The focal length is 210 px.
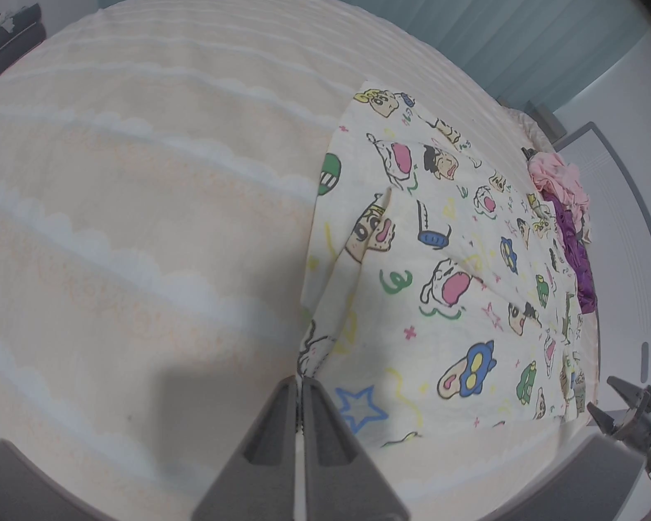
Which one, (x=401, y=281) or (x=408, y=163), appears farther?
(x=408, y=163)

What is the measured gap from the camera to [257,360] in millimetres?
83

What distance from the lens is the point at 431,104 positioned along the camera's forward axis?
0.271 m

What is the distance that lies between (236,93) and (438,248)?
18.4cm

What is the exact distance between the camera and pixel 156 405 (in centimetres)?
5.9

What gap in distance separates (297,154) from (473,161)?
0.225 metres

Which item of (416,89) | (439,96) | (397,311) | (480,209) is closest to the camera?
(397,311)

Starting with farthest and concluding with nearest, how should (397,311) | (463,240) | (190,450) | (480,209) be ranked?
(480,209) → (463,240) → (397,311) → (190,450)

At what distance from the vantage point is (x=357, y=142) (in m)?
0.151

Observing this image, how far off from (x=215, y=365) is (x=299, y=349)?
0.120 feet

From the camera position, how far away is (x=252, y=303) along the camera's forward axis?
0.296 feet

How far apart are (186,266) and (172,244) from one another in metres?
0.013

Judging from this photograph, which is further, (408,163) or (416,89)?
(416,89)

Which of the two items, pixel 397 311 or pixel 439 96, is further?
pixel 439 96

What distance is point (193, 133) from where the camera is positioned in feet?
0.347

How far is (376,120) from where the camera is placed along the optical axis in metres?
0.175

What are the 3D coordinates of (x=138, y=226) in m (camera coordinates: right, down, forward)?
(-0.088, -0.017, 0.079)

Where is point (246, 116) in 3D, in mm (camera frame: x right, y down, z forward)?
(-52, -101, 126)

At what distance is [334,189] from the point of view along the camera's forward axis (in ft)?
0.415

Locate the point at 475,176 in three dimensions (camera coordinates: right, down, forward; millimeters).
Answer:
(177, -98, 218)

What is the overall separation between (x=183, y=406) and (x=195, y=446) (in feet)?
0.060

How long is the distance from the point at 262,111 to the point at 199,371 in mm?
166

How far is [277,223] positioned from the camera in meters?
0.108
